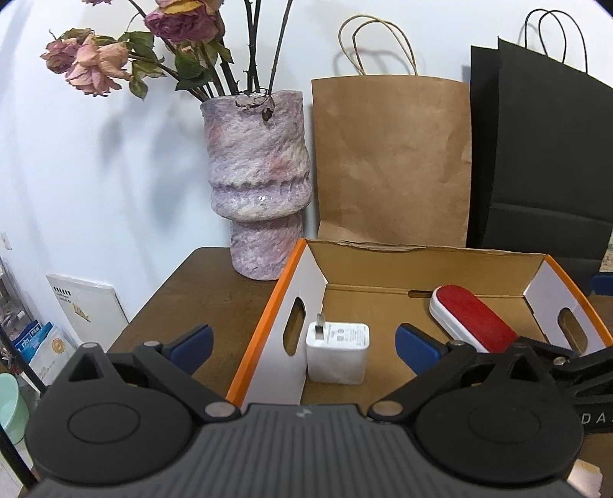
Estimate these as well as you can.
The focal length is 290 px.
**Tell me which is smaller in real life, the charger near (337, 346) or the vase near (258, 159). Format: JSON**
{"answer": "charger"}

**To get to the brown paper bag near (392, 139) in this view, which way must the vase near (258, 159) slide, left or right? Format: JSON**
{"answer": "right"}

**which way does the charger near (337, 346) move in the image to get to the brown paper bag near (392, 139), up or down? Format: JSON**
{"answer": "up"}

**The brown paper bag near (392, 139) is fixed. To meet it, should the charger near (337, 346) go farther from the camera or closer to the camera? Reply with one of those two words. Format: JSON**
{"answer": "farther"}

**which way does the charger near (337, 346) move in the image to get to the vase near (258, 159), up or down? Format: JSON**
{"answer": "up"}

